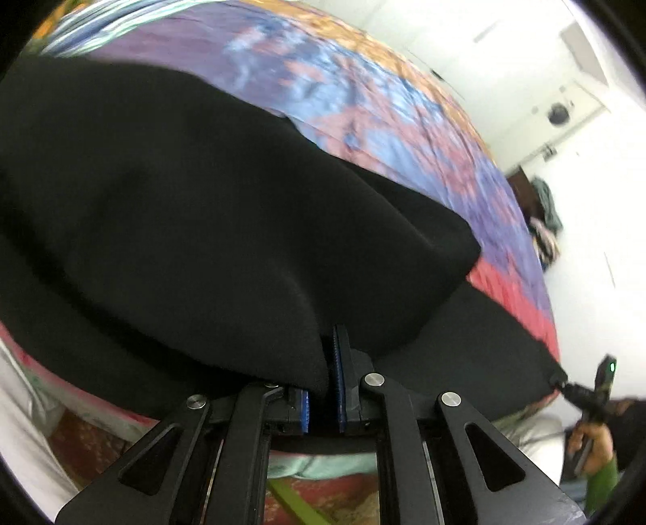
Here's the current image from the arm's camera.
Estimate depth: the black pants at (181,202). 4.7 inches
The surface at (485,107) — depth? 74.5 inches
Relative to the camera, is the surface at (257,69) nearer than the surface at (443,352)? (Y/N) N
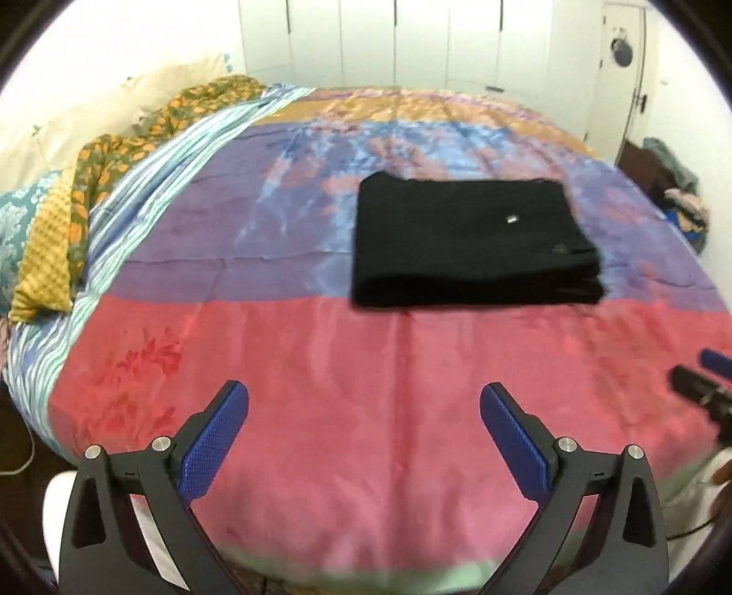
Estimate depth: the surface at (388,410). 7.9 inches
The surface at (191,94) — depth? 28.6 inches
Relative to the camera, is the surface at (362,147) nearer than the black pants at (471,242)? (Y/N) N
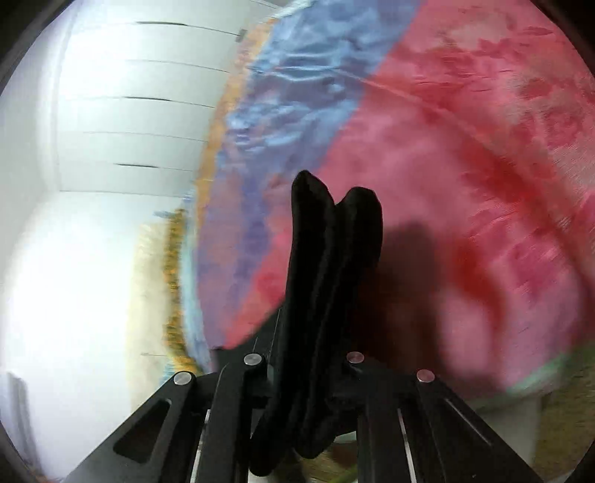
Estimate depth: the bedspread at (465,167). 3.8 inches
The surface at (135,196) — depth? 82.5 inches
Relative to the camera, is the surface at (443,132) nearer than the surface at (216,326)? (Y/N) Y
